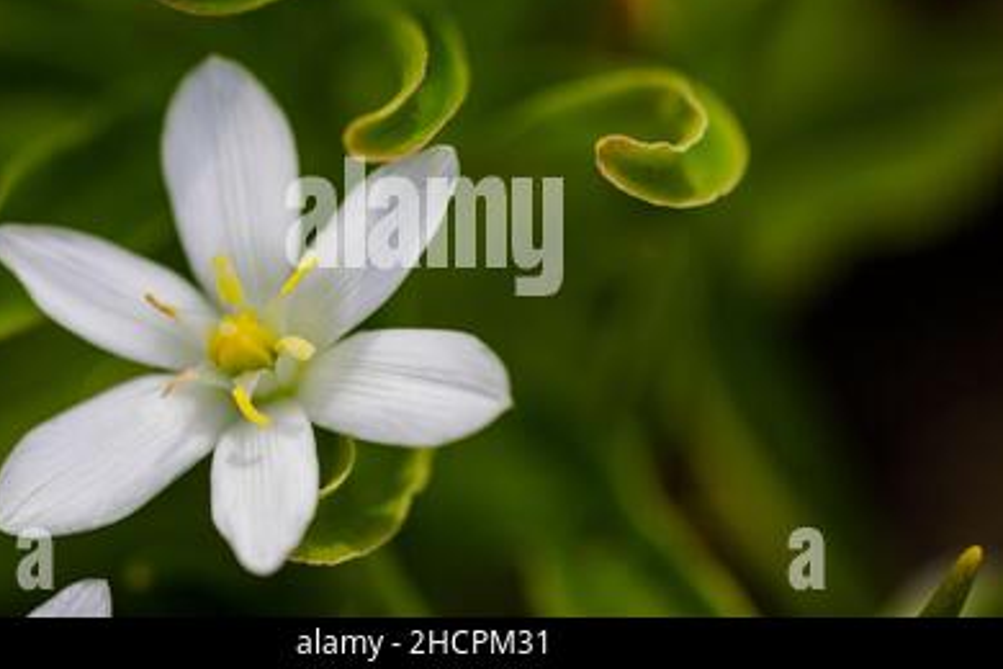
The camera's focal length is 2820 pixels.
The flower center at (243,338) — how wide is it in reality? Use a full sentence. The physical width of the flower center at (243,338) comes out to 11 mm.
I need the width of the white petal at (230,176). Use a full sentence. In reality, the white petal at (230,176) is 9 mm wide.
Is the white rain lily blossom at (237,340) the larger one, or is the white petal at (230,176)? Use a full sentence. If the white rain lily blossom at (237,340) and the white petal at (230,176) were placed side by side, the bigger would be the white rain lily blossom.
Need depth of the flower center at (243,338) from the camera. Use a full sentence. The scene depth at the flower center at (243,338) is 185 mm.
